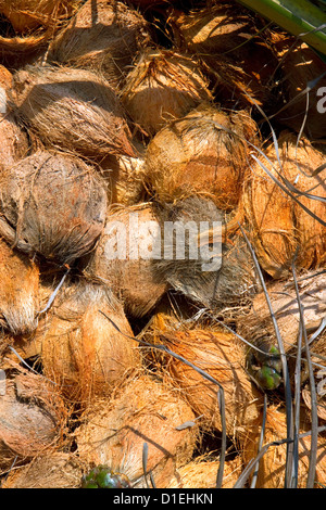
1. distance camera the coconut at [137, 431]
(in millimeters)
That's 1044 millimeters.
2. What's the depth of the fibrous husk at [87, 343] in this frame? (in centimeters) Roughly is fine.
The depth is 108 centimeters.
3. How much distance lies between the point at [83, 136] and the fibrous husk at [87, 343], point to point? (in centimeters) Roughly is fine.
Looks like 26 centimeters.
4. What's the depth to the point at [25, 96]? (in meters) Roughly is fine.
Estimated at 1.10 meters.
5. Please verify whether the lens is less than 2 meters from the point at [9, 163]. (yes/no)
Yes.
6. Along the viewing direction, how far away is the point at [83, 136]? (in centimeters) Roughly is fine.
Its depth is about 110 centimeters.
